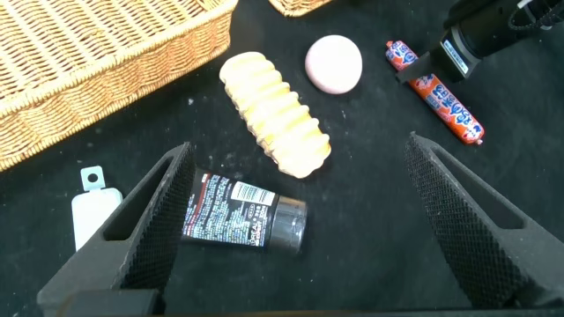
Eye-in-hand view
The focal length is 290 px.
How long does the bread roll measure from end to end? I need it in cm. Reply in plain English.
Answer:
About 14.5 centimetres.
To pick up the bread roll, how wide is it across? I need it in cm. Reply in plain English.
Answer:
Best guess: 6.1 centimetres.
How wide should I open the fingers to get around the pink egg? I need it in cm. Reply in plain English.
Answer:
Around 6.6 centimetres, I'd say.
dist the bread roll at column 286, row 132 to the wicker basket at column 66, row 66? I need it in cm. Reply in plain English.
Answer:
Roughly 22.1 centimetres.
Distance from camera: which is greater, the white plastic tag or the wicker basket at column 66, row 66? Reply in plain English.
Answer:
the wicker basket
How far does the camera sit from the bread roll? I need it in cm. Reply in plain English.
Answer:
It's about 27.6 centimetres away.
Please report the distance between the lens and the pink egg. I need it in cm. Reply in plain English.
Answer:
32.1 centimetres.
